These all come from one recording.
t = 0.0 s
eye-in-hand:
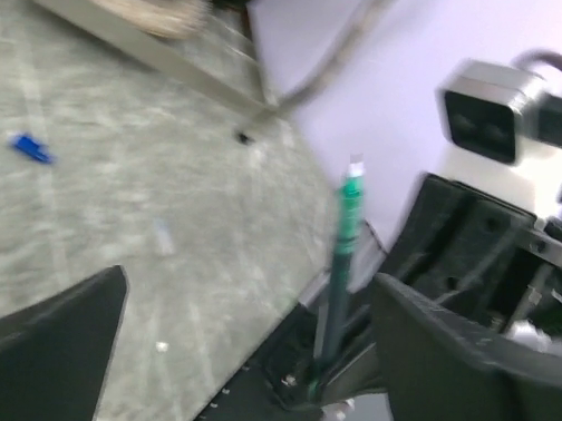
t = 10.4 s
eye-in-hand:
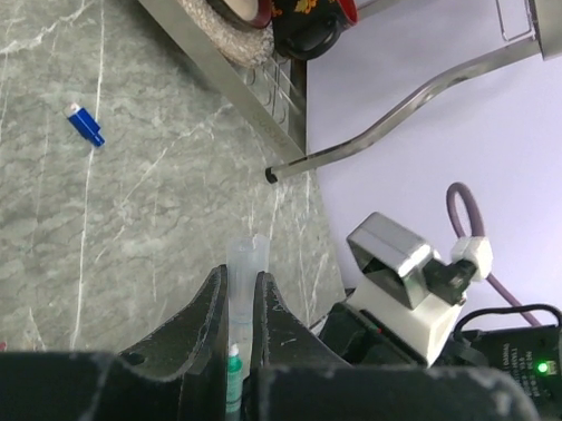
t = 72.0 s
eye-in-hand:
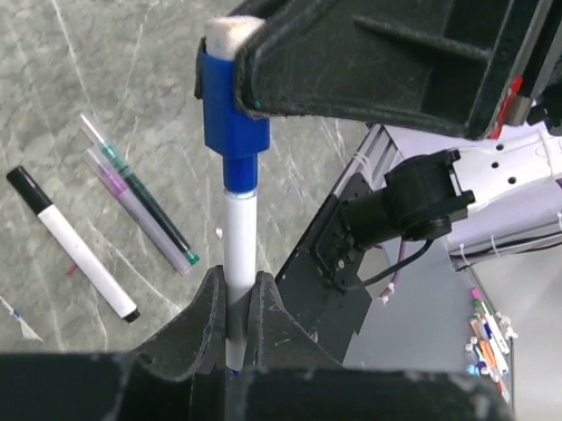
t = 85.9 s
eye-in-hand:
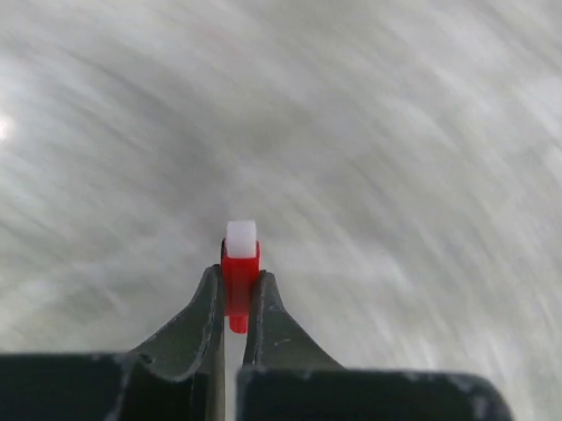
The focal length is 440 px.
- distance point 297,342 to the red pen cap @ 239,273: 5 cm.
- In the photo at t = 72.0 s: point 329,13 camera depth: 10 cm.
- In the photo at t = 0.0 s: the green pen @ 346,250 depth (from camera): 16 cm.
